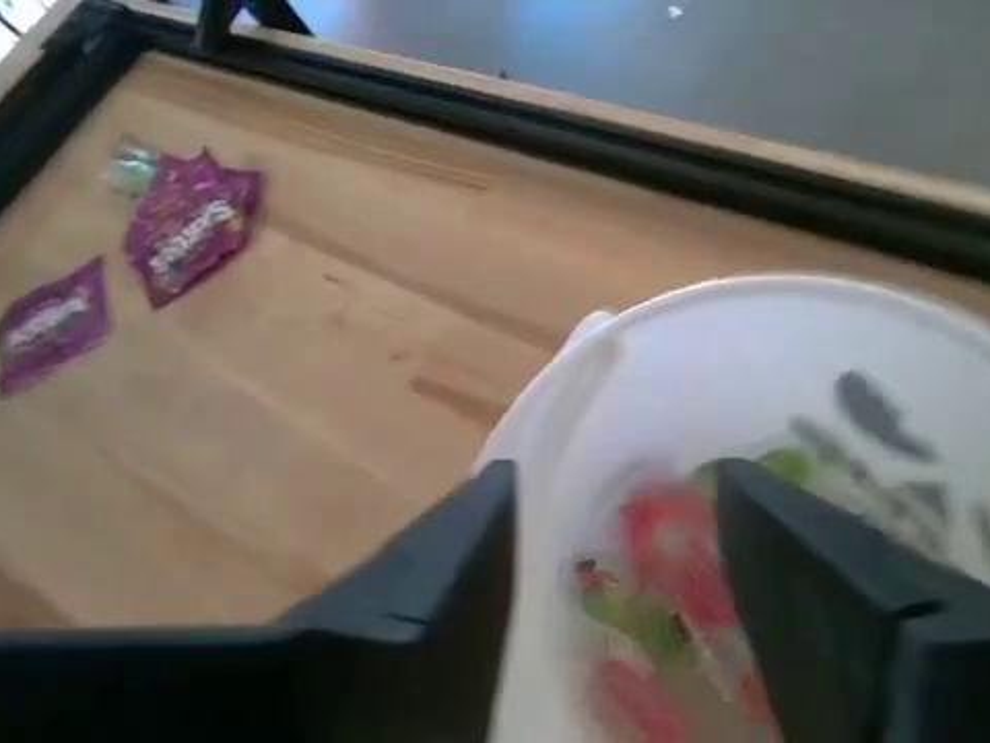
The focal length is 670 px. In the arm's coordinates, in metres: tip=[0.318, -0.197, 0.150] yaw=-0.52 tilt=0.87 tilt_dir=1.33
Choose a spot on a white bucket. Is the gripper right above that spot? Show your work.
White bucket: pixel (679, 380)
Spot straight below the gripper: (726, 609)
Offset right in the image ≈ 0.000 m
Offset up in the image ≈ 0.051 m
Image right, in the arm's axes = (cos(yaw), sin(yaw)) = (cos(-0.52), sin(-0.52)) = (0.868, -0.497)
Image up, in the arm's axes = (-sin(yaw), cos(yaw)) = (0.497, 0.868)
Move = offset right * image right + offset up * image up = 0.000 * (0.868, -0.497) + 0.051 * (0.497, 0.868) = (0.025, 0.044) m
Target = tip + move = (0.318, -0.197) + (0.025, 0.044) = (0.343, -0.153) m
Length of the move = sqrt(0.025^2 + 0.044^2) = 0.051 m
Lined up (within 0.02 m)? 0.051 >= 0.02, so no
